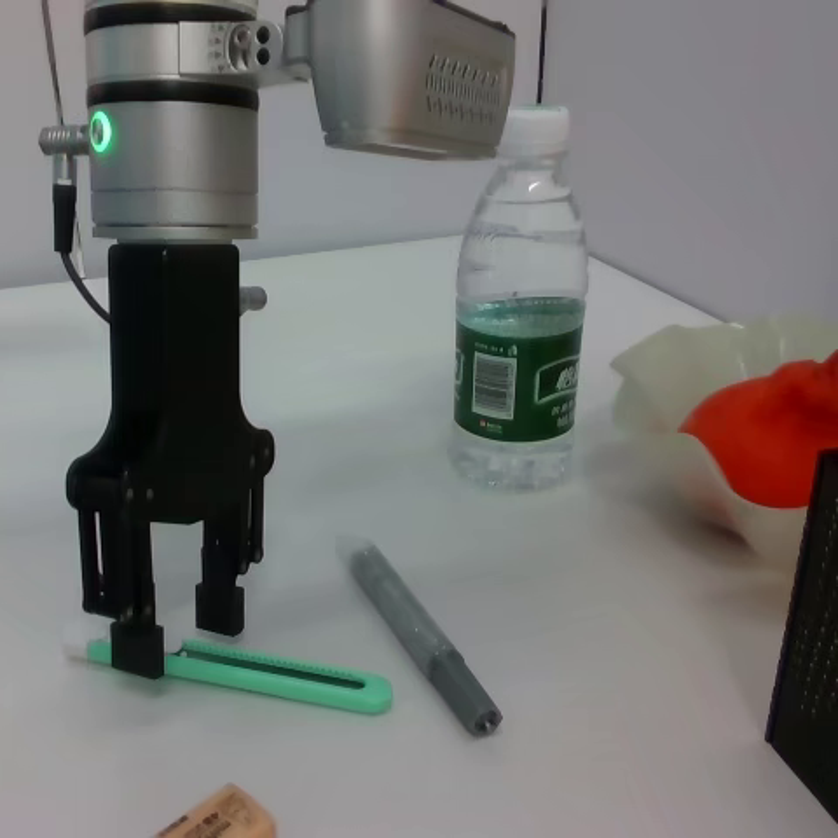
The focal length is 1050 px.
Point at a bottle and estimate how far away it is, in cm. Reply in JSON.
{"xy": [519, 315], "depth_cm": 48.7}
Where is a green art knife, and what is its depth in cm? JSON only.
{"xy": [280, 678], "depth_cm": 38.9}
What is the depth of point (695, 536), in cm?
48.3
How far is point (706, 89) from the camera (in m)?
0.708
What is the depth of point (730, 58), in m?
0.680
